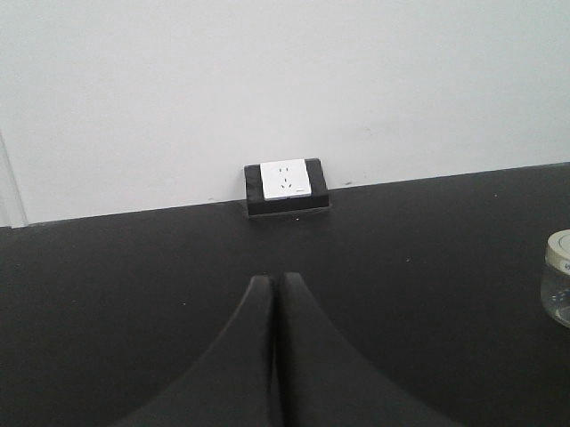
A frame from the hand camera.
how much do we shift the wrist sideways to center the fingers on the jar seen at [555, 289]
right by 26.8cm
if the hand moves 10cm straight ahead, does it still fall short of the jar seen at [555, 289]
yes
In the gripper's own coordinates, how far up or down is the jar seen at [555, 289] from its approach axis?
down by 16.7cm
